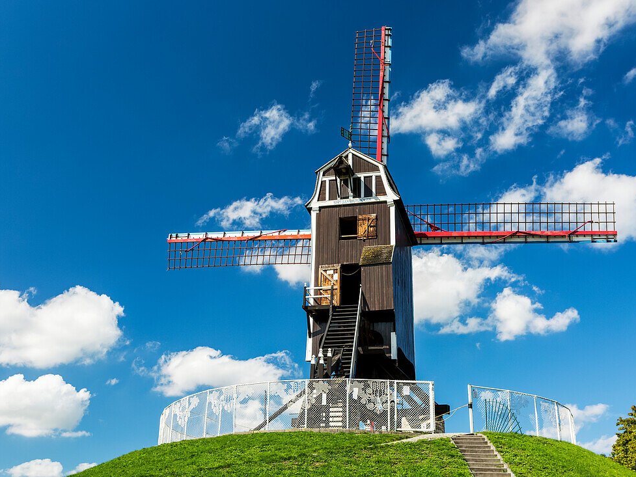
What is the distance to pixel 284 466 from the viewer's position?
1671 cm

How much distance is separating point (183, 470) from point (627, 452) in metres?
30.0

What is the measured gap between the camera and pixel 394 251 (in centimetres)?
2776

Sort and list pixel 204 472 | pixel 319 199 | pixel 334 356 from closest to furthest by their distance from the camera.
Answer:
1. pixel 204 472
2. pixel 334 356
3. pixel 319 199

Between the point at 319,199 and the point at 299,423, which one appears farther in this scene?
the point at 319,199

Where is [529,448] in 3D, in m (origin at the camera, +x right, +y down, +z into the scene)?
(6.16, 6.12, 18.24)

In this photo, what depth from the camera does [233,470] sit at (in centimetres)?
1672

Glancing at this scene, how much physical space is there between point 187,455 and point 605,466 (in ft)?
40.3

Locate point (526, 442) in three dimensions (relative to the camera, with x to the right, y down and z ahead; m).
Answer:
(6.25, 6.11, 18.80)

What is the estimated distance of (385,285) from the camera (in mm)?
26780

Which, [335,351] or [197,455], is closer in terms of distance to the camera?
[197,455]

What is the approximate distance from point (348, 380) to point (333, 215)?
436 inches

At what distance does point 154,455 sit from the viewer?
1900 centimetres

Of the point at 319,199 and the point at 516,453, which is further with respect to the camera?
the point at 319,199

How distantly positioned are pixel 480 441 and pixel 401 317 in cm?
1014

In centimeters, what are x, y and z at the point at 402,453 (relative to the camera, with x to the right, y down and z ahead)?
(235, 595, 1739)

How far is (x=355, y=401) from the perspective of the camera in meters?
19.8

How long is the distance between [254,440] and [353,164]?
14680mm

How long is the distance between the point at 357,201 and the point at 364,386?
439 inches

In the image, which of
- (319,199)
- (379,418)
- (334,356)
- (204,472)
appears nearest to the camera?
(204,472)

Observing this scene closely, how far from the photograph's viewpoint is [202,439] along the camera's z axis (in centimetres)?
2020

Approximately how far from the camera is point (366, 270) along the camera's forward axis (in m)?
27.2

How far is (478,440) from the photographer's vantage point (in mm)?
18756
